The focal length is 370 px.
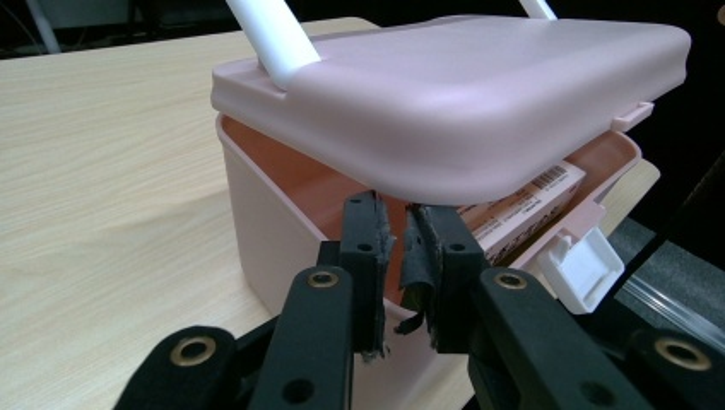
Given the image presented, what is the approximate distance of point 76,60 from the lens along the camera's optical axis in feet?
1.53

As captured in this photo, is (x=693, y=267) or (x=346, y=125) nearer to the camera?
(x=346, y=125)

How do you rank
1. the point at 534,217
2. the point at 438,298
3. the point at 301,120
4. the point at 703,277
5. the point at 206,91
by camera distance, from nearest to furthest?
the point at 438,298 < the point at 301,120 < the point at 534,217 < the point at 206,91 < the point at 703,277

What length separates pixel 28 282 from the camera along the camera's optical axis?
24.1 cm

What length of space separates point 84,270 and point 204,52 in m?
0.39

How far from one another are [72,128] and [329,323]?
426 mm

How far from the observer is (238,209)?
0.21m

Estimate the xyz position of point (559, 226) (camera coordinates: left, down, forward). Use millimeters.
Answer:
(-87, 9, 163)

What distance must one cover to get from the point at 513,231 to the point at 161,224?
25.7 centimetres

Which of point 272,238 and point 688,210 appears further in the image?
point 688,210

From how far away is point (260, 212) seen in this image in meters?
0.18

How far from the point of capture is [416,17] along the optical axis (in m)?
1.31

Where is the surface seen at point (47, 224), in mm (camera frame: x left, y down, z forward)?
(237, 15, 276)

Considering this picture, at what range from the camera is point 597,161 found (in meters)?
0.25

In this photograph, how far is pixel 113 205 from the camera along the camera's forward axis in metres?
0.30

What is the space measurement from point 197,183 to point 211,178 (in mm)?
13

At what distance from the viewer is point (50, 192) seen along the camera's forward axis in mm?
301

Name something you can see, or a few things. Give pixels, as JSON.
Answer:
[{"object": "barcode", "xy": [549, 178]}]
